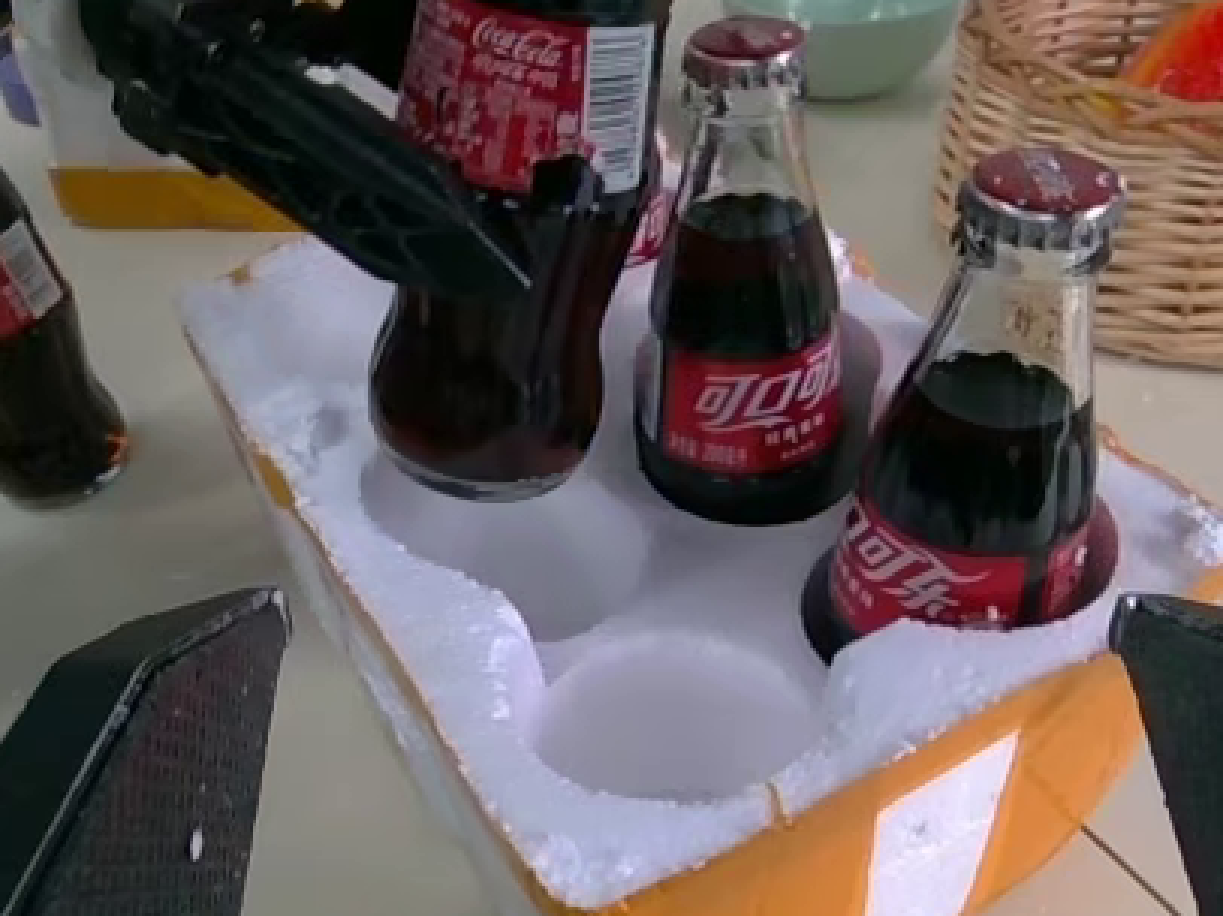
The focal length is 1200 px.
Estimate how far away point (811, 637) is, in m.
0.28
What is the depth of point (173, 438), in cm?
48.1
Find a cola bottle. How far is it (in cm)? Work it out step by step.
Position in the image: (968, 531)
Endpoints: (933, 619), (1109, 170)
Size in pixels = sqrt((1109 - 933)^2 + (619 - 170)^2) = 482 px
Actual size ≈ 9.2 cm
Depth = focal length * actual size / size in pixels = 1200 * 9.2 / 482 = 22.9 cm
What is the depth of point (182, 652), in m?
0.08
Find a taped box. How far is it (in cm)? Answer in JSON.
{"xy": [712, 824], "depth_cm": 21.8}
